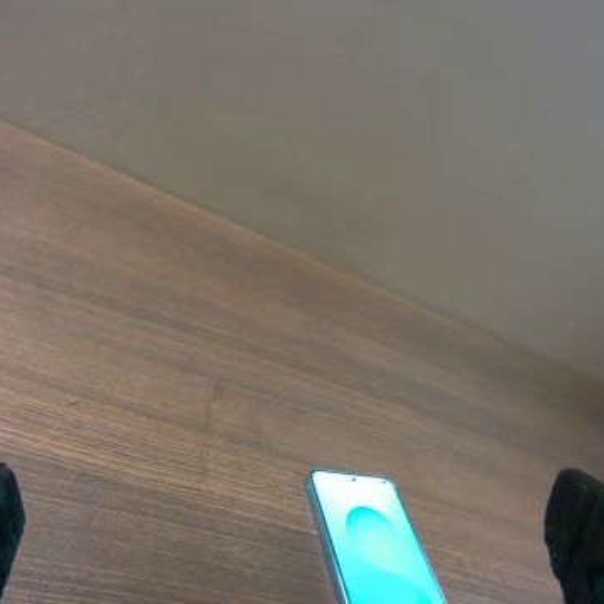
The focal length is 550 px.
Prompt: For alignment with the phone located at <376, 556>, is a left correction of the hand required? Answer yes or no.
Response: no

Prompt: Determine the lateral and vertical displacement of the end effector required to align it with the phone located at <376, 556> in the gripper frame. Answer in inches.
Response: The gripper should go 2.0 inches to the right and 8.0 inches down.

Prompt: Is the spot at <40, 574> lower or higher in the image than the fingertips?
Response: The spot at <40, 574> is lower in the image.

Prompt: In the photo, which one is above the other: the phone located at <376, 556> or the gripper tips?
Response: The gripper tips appear above the phone located at <376, 556> in the photo.

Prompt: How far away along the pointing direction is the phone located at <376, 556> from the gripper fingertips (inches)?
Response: 5.9 inches or so.

